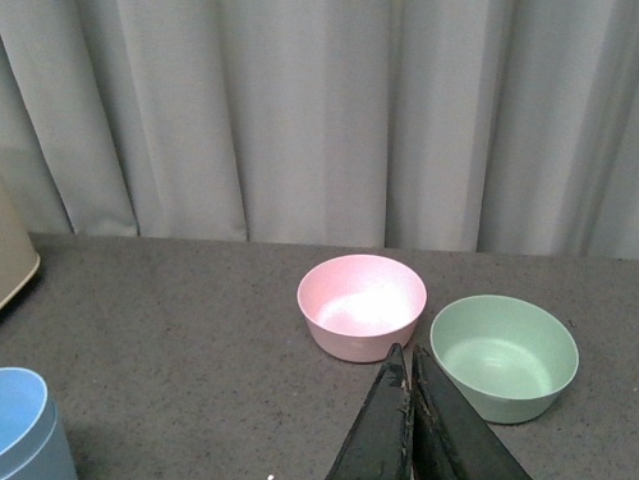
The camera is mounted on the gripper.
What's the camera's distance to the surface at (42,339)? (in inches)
Depth: 20.1 inches.
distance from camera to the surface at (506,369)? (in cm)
Around 44.2 centimetres.
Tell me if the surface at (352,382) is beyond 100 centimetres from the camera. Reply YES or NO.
NO
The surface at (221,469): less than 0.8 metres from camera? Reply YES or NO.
YES
